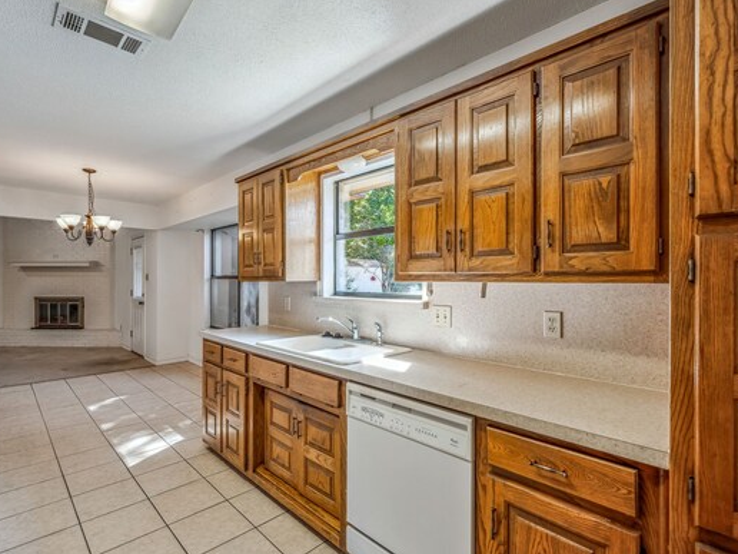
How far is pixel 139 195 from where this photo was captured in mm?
5087

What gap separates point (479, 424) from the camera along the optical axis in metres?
1.38

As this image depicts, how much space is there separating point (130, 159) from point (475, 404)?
148 inches

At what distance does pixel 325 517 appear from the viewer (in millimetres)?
1981

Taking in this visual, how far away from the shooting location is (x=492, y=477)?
1.35m

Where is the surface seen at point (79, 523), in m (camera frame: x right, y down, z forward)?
(-1.61, 1.37, 2.06)

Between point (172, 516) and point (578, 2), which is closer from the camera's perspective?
point (578, 2)

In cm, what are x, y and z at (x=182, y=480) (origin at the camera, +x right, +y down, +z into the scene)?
(-126, 137, 254)

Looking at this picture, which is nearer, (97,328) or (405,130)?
(405,130)

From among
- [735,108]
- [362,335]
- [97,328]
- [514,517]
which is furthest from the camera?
[97,328]

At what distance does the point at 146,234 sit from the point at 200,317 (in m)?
1.70

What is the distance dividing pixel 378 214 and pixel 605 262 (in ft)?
5.35

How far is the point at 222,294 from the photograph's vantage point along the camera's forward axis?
215 inches

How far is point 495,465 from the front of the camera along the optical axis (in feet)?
4.41

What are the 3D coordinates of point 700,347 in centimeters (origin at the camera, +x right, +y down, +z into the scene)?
(77, 16, 95)

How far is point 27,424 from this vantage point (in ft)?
11.2

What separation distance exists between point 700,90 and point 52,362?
796cm

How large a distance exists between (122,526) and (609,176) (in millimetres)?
2835

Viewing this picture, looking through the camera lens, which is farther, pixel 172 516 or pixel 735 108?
pixel 172 516

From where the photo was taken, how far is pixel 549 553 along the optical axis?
4.01 ft

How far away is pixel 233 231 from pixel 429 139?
407 cm

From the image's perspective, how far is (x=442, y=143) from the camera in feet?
5.92

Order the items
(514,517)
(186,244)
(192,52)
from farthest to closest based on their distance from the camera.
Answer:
1. (186,244)
2. (192,52)
3. (514,517)
